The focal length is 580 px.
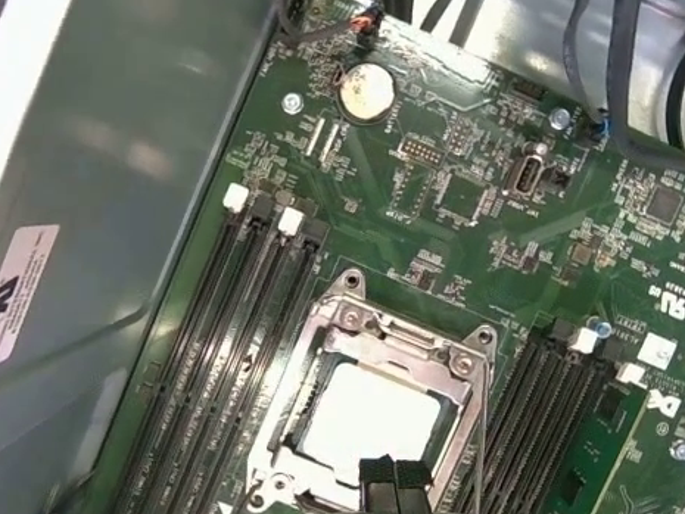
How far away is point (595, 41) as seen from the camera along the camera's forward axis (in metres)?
0.233

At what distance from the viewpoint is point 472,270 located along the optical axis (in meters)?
0.225

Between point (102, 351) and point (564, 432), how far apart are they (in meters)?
0.173

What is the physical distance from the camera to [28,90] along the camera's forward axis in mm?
73

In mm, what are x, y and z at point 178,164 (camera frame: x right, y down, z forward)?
(-51, -29, 184)

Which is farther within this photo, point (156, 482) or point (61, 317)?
point (156, 482)

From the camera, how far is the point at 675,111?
0.224 metres

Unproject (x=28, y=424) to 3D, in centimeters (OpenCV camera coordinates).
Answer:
(-8.1, 4.3, 15.1)

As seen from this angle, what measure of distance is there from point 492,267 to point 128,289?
132 mm

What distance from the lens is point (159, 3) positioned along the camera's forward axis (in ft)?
0.394

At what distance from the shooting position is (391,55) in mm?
219

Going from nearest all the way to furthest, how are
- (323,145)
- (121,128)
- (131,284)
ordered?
(121,128), (131,284), (323,145)

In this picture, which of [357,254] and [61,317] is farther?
[357,254]

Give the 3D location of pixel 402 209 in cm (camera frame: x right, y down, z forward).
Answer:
(2.3, -1.8, 22.3)

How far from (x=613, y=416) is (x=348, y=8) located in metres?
0.179

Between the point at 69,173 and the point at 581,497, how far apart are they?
0.645ft

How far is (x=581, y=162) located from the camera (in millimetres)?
223

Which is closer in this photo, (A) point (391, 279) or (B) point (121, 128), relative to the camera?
(B) point (121, 128)

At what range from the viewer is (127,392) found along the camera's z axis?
0.227 metres

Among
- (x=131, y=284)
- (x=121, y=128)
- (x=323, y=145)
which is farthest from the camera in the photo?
(x=323, y=145)

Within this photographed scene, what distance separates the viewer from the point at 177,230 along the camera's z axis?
0.215m

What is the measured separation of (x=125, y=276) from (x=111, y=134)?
0.064m

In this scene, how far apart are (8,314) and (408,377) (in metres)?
0.144
